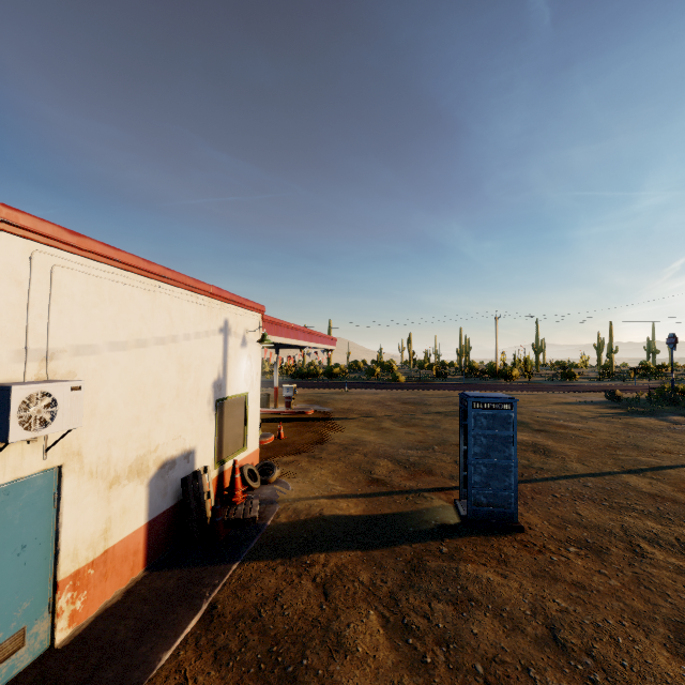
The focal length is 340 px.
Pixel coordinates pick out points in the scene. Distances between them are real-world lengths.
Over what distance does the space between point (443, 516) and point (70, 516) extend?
6822 mm

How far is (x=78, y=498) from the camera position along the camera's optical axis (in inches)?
174

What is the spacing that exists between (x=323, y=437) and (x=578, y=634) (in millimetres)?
11374

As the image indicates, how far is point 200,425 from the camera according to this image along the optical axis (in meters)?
7.19

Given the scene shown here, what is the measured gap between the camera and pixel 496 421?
721 cm

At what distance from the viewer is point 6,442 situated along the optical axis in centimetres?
323

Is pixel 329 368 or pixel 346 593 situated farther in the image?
pixel 329 368

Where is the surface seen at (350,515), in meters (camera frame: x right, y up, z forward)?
(0.18, -3.85, 7.63)

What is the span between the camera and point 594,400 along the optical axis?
24469 mm

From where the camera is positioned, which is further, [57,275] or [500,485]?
[500,485]

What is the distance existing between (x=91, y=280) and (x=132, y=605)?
4.56 metres

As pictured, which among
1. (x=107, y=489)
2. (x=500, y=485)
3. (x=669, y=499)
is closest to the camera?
(x=107, y=489)

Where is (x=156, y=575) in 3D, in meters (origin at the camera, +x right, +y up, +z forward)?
(-2.99, -3.74, 5.51)

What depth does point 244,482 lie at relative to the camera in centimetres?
867

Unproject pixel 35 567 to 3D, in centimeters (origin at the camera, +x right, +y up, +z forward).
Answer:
(-355, -261, 396)

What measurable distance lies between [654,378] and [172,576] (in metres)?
55.0

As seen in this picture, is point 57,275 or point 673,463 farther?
point 673,463

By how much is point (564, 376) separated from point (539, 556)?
41.4 meters

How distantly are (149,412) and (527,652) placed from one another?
624 cm

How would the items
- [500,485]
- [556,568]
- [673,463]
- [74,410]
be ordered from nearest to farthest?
[74,410] < [556,568] < [500,485] < [673,463]

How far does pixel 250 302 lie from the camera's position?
945 cm

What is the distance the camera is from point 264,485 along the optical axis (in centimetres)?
937

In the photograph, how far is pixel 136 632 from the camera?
438 centimetres
